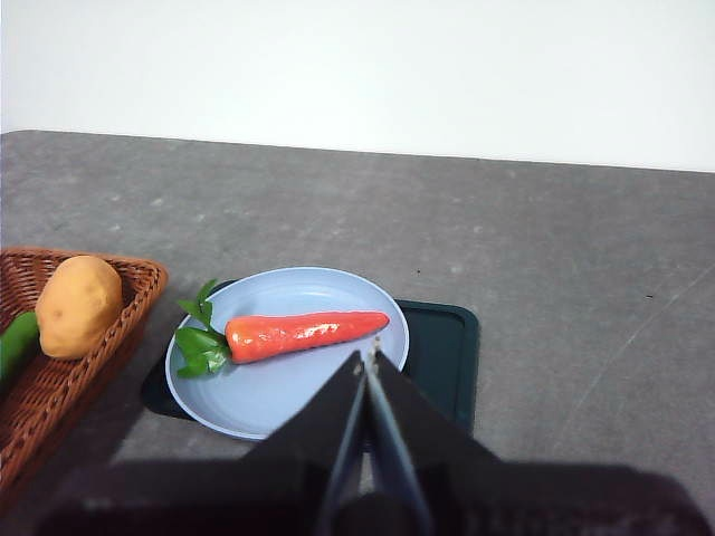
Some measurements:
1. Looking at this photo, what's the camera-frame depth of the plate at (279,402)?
0.402 m.
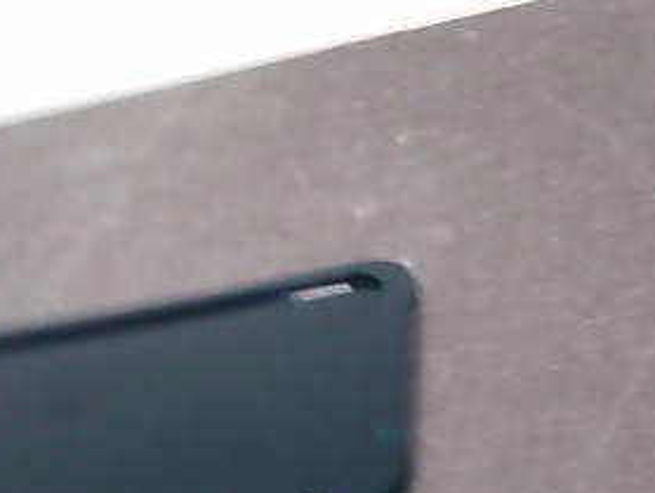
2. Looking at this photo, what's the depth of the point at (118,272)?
0.537 m.
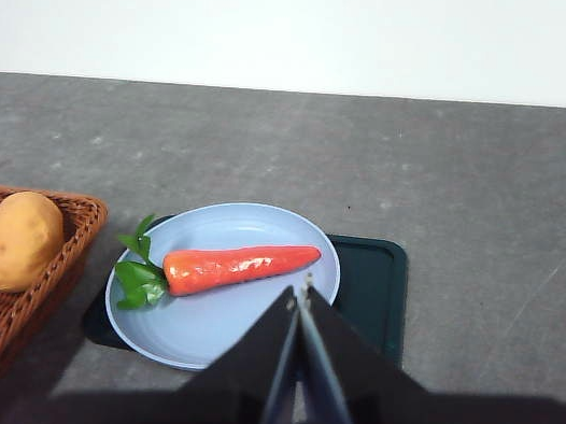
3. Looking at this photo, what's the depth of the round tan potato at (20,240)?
0.415 m.
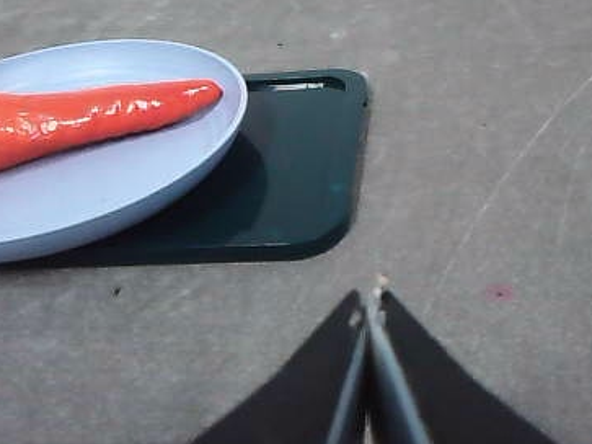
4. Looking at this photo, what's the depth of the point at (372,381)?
0.115 m.
